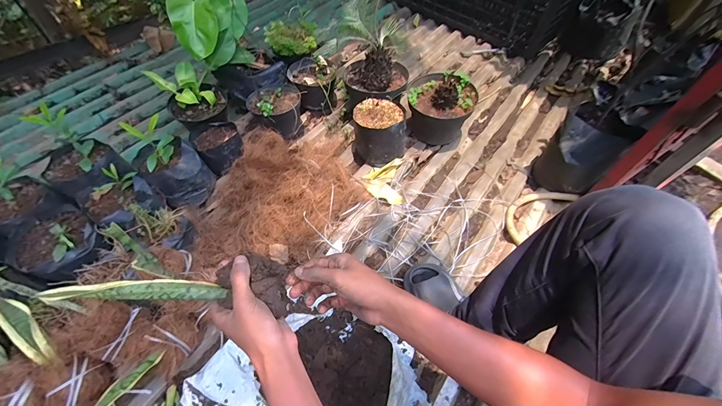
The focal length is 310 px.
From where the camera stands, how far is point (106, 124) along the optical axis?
105.6 cm

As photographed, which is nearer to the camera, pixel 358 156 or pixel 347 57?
pixel 358 156

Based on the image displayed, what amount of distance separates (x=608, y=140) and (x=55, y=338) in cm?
123.9

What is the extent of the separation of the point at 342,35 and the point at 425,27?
0.909 meters

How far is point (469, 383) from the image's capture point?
352 millimetres

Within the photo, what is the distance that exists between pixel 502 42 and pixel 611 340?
140.2 cm

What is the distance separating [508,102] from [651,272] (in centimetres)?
101.5

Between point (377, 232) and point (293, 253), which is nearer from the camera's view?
point (293, 253)

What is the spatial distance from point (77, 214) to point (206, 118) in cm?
40.4

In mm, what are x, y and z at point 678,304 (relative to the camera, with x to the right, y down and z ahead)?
(317, 101, 307)

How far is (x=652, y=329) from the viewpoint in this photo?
32.0 centimetres

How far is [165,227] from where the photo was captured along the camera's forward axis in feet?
2.420

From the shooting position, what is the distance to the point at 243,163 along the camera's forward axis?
2.809 feet

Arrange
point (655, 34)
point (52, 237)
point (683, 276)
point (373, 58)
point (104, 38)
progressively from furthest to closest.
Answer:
point (655, 34) → point (104, 38) → point (373, 58) → point (52, 237) → point (683, 276)

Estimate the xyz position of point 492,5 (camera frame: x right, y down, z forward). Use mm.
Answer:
(579, -868, 1354)

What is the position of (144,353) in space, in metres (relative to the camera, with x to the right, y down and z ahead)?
(-0.414, 0.288, 0.588)

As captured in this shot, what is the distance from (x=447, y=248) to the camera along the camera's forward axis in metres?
0.813

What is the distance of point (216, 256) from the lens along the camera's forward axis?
74.4 centimetres

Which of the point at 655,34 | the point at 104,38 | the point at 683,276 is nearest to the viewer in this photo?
the point at 683,276

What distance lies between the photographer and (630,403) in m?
0.282

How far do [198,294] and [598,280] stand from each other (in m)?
0.459

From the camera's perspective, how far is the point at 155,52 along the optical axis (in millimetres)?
1322

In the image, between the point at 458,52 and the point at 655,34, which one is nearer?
the point at 458,52
